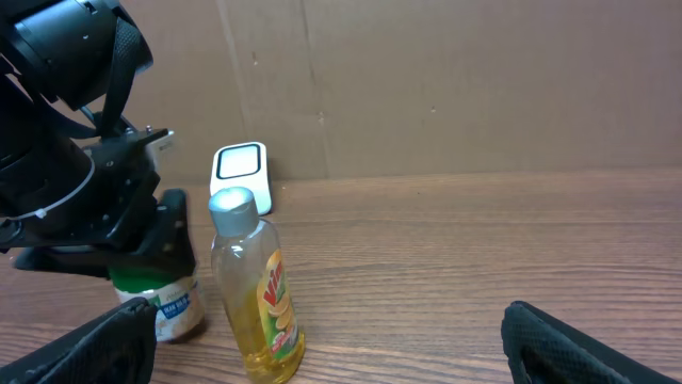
Input: After going 0.08 m forward, am I still short of the white label at pixel (x=176, y=299)? Yes or no?
Output: Yes.
Input: In this wrist-cam shot, is the white label at pixel (x=176, y=299) on the left or the right side of the fingers?
Output: left
